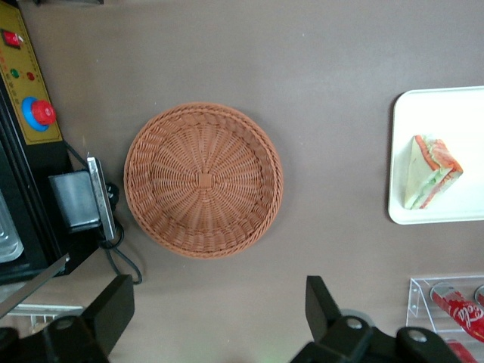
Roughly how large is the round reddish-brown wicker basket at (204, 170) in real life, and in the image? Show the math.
Actual span: about 28.8 cm
Opposite edges: (124, 180), (282, 180)
Apparent span = 282 - 124 = 158 px
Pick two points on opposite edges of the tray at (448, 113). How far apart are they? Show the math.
Actual span: about 26.5 cm
Opposite edges: (436, 89), (436, 221)
Apparent span = 221 - 89 = 132 px
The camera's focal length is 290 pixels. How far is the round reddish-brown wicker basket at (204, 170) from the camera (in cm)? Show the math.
Depth = focal length * actual span / apparent span = 290 * 28.8 / 158 = 52.9 cm
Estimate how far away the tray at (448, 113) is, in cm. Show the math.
Depth = focal length * actual span / apparent span = 290 * 26.5 / 132 = 58.2 cm
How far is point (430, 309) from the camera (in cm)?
65.7
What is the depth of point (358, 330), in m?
0.10
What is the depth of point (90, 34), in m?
0.53
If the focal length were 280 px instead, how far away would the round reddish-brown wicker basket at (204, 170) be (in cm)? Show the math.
Depth = focal length * actual span / apparent span = 280 * 28.8 / 158 = 51.0 cm
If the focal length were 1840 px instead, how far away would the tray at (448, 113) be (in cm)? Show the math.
Depth = focal length * actual span / apparent span = 1840 * 26.5 / 132 = 369.4 cm
